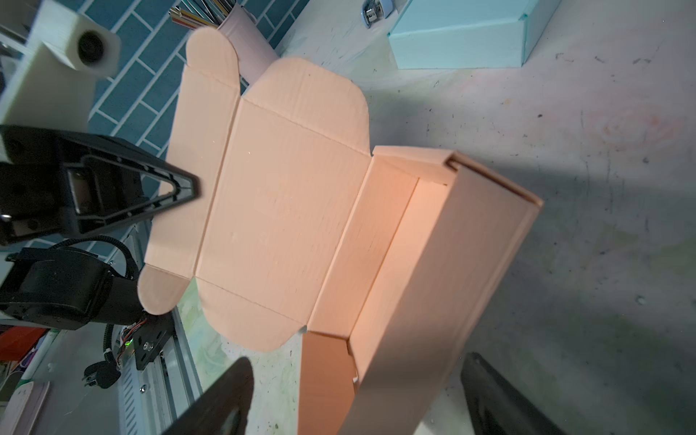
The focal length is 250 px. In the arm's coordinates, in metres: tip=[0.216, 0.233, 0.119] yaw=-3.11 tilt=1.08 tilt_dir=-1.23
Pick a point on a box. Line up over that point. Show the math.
Box: at (446, 33)
Spot straight below the gripper: (365, 369)
Gap right in the image ≈ 0.077 m
Gap up in the image ≈ 0.284 m
Image right, in the arm's axes = (cos(yaw), sin(yaw)) = (cos(-3.11), sin(-3.11)) = (-1.000, -0.032)
Image up, in the arm's axes = (-sin(yaw), cos(yaw)) = (0.032, -1.000)
Move = gap right * image right + gap up * image up = 0.077 * (-1.000, -0.032) + 0.284 * (0.032, -1.000) = (-0.068, -0.286) m
Target = tip + move = (0.216, 0.233) + (-0.068, -0.286) = (0.148, -0.053) m
Length of the move = sqrt((-0.068)^2 + (-0.286)^2) = 0.294 m
Lined up already (within 0.02 m)? 0.294 >= 0.02, so no
